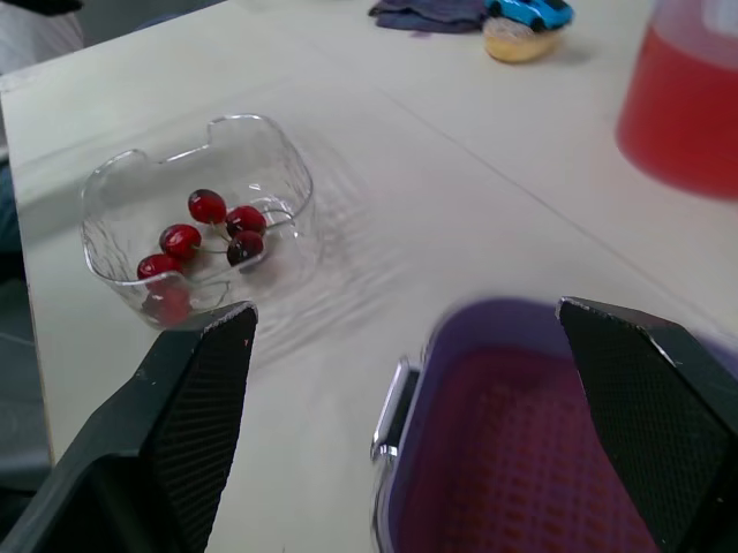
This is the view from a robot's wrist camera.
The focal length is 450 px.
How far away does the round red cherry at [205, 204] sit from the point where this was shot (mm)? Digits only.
375
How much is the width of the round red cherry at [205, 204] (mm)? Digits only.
29
